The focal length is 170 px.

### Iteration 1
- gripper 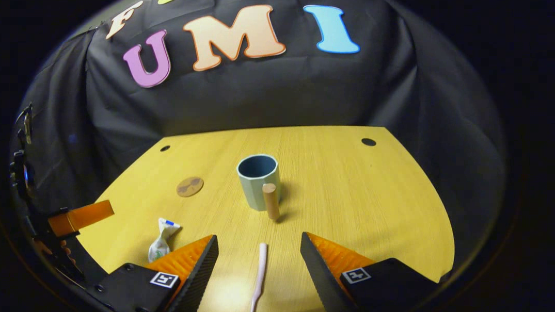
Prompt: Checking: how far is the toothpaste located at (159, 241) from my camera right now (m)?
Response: roughly 0.205 metres

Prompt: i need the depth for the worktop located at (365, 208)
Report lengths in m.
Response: roughly 0.286 metres

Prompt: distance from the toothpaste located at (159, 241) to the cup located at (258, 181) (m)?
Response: roughly 0.228 metres

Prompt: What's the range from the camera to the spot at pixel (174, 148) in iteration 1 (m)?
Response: roughly 0.625 metres


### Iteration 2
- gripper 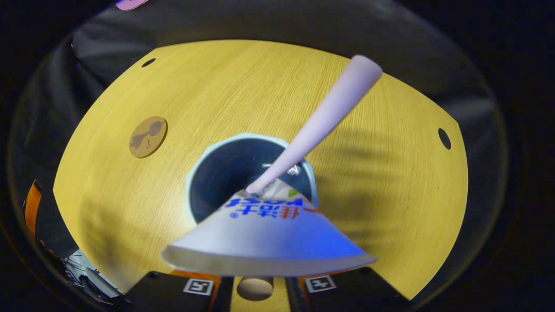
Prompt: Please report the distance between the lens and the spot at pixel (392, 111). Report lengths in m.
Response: roughly 0.232 metres

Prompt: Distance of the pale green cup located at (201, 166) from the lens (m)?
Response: roughly 0.090 metres

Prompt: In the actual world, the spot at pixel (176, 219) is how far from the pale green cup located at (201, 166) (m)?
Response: roughly 0.129 metres


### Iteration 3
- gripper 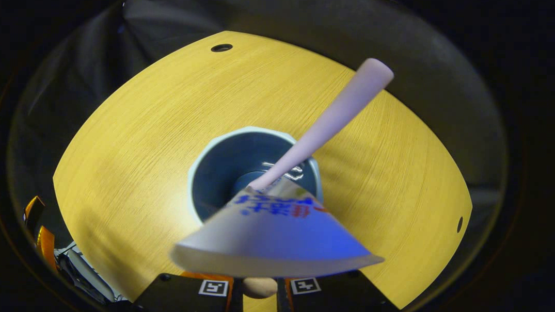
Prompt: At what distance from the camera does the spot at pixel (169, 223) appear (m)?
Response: roughly 0.162 metres

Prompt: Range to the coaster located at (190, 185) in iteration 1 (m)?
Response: roughly 0.402 metres

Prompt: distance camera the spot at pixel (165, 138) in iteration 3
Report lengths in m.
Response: roughly 0.212 metres

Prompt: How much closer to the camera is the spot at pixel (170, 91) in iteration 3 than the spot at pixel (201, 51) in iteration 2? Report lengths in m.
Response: 0.065 metres

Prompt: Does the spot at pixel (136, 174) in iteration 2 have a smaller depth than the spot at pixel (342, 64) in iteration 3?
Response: yes

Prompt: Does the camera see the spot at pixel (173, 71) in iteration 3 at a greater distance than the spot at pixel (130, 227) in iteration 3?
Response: yes

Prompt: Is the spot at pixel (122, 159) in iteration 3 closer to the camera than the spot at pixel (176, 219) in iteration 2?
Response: no

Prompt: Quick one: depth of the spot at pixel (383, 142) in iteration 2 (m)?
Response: roughly 0.205 metres

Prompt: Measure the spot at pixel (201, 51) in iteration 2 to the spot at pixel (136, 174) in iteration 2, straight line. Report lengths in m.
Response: roughly 0.371 metres

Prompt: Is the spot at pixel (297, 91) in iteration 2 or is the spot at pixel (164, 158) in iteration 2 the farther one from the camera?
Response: the spot at pixel (297, 91) in iteration 2

